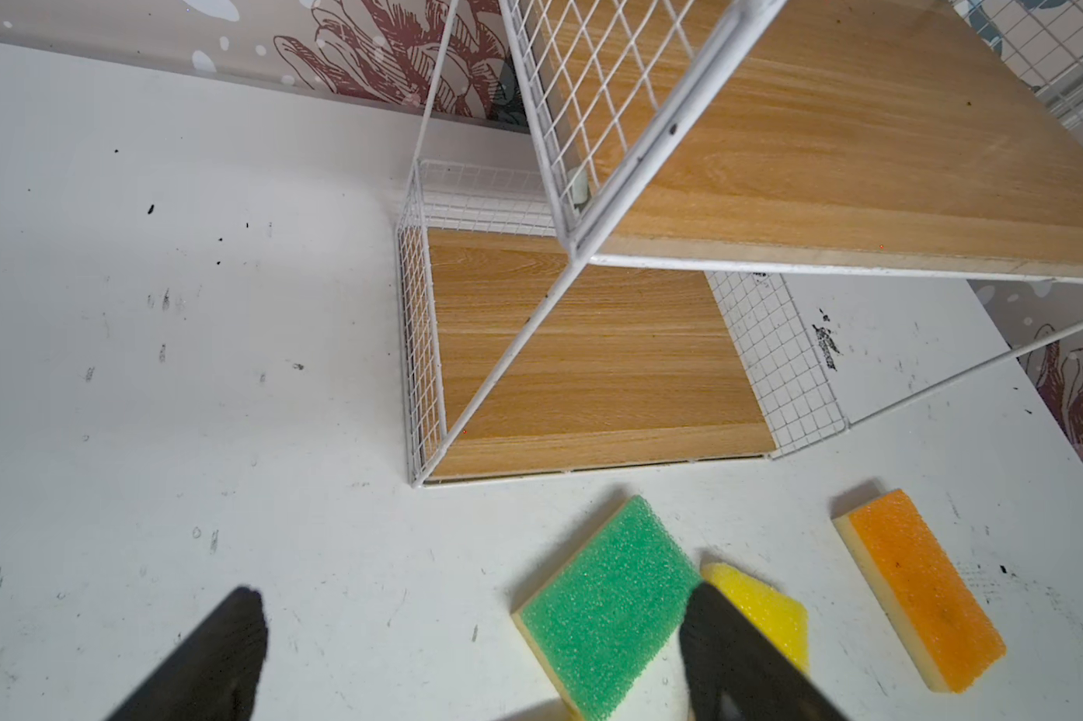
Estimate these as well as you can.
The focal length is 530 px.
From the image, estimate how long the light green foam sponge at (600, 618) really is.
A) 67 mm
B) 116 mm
B
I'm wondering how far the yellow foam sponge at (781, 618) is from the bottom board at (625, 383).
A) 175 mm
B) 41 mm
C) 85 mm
A
